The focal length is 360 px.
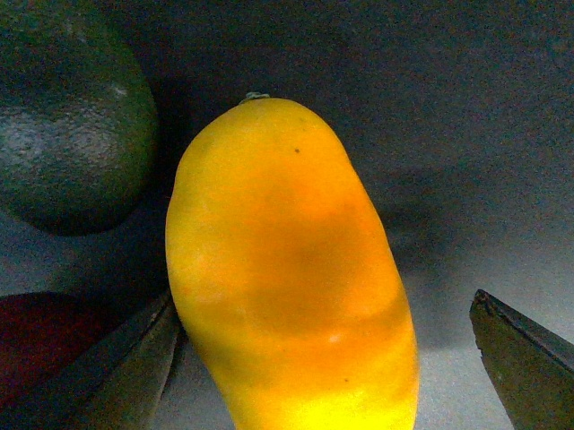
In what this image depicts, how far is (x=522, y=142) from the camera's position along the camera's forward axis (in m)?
0.133

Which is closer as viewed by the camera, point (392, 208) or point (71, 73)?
point (71, 73)

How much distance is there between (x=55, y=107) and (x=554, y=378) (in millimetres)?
125

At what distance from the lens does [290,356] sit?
0.076 m

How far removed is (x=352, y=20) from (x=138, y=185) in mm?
102

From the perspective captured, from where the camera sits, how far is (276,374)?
0.251ft

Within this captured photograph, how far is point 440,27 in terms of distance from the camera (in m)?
0.136

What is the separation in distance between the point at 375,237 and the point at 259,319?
33mm

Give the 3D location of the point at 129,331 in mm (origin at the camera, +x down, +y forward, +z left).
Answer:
(26, 81, 36)

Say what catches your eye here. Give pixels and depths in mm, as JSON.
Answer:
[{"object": "dark green fruit", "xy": [67, 116], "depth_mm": 88}, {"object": "grey bench", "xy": [485, 134], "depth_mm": 133}, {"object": "red apple", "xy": [36, 341], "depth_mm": 86}, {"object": "mango", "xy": [288, 269], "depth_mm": 77}]

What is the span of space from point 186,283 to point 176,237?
0.45 inches

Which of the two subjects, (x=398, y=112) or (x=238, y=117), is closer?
(x=238, y=117)

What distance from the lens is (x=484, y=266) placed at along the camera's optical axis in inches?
5.12

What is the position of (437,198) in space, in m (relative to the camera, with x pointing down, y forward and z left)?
(-0.008, 0.132, -0.055)

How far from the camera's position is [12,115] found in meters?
0.084

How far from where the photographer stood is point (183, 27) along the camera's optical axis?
0.138 m

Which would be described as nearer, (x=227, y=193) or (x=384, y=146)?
(x=227, y=193)

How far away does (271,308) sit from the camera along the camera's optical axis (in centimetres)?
7.6
